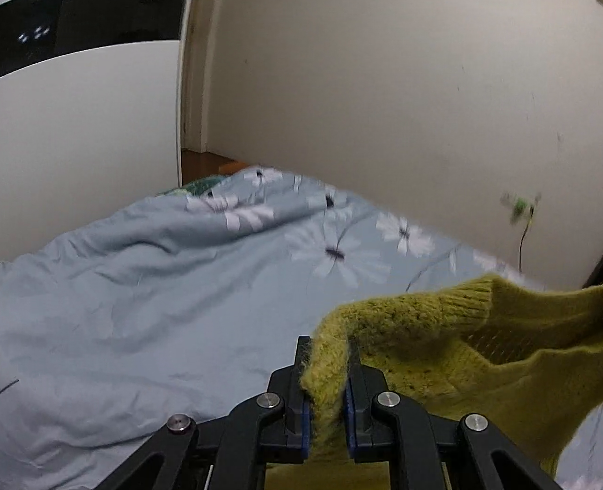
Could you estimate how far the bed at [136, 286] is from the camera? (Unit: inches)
17.1 inches.
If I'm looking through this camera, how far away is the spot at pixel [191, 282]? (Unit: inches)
19.8 inches.
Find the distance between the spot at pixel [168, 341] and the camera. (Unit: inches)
15.2 inches.
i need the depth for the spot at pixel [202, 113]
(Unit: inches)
103.8 inches.
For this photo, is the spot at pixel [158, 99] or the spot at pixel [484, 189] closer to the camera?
The spot at pixel [158, 99].
